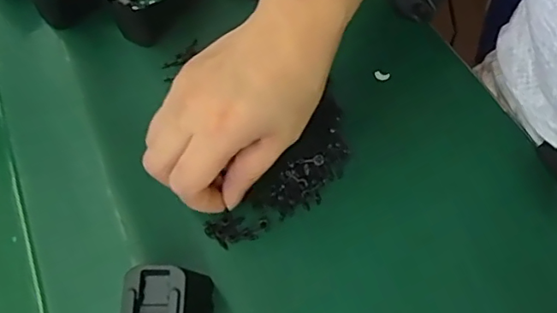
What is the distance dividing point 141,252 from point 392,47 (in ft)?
0.694

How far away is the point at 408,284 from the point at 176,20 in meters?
0.255

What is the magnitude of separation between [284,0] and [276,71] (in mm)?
40

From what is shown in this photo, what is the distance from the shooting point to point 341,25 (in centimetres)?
28.8

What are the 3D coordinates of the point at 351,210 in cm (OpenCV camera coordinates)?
(4.4, 3.3, 32.4)

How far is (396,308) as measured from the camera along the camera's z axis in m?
0.300

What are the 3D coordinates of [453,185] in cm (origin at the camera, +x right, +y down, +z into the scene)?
(10.7, 1.8, 31.9)

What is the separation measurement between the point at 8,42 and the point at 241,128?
0.253 m

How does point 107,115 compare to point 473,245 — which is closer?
point 473,245

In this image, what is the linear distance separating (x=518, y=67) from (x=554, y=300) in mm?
135

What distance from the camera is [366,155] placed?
337 millimetres

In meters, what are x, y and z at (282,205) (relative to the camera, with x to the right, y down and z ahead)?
(0.003, 0.029, 0.327)

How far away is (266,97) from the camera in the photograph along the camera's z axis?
27.5 cm

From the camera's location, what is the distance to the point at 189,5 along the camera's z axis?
1.350 feet

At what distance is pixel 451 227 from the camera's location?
312 millimetres

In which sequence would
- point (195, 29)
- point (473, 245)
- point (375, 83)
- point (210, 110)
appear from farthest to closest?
point (195, 29)
point (375, 83)
point (473, 245)
point (210, 110)

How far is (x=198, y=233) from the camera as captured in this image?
0.325 metres

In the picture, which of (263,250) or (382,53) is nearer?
(263,250)

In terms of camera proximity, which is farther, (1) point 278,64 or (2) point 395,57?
(2) point 395,57

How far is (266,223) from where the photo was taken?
1.056ft

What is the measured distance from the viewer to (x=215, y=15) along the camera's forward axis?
0.407 meters

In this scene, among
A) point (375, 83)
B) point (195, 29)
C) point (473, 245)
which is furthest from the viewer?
point (195, 29)

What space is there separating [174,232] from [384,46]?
188mm
